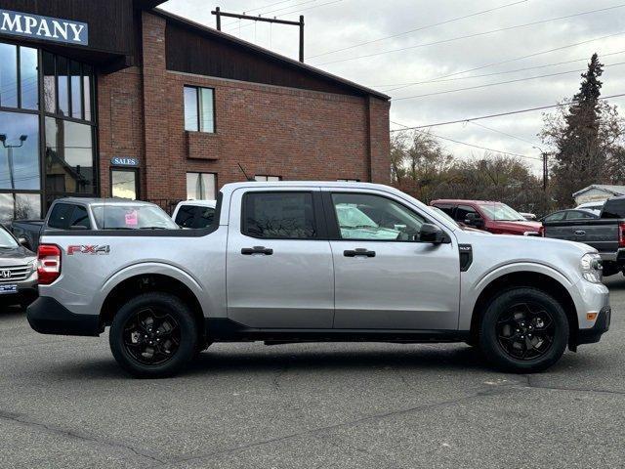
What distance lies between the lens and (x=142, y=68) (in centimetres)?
2525

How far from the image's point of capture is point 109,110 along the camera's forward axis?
24.5 m

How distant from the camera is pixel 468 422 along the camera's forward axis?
5035mm

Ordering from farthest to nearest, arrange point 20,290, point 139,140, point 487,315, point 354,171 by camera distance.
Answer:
point 354,171 > point 139,140 > point 20,290 > point 487,315

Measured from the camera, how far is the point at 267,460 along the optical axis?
170 inches

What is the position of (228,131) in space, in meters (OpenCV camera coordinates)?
(-3.32, -4.05, 27.88)

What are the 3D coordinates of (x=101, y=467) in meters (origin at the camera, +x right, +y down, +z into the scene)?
(-1.27, 1.39, 4.25)

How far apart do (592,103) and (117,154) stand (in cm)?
5133

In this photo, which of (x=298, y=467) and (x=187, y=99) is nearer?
(x=298, y=467)

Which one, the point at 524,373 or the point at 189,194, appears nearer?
the point at 524,373

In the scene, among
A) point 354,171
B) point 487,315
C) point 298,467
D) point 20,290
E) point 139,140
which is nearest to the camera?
point 298,467

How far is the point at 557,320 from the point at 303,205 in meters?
2.55

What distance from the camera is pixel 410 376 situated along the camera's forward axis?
6566 mm

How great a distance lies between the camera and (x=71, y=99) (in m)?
23.3

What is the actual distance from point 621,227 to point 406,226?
8.44 metres

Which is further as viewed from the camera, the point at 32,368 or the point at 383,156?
the point at 383,156

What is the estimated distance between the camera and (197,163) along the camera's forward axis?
27.0 m

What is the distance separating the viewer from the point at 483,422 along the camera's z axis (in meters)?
5.02

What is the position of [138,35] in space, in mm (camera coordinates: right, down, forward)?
(-6205, -7074, 25250)

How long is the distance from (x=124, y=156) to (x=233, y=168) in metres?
4.75

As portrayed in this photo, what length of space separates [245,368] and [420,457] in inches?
120

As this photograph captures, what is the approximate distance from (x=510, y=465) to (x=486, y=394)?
5.51 ft

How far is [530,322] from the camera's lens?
6.52 m
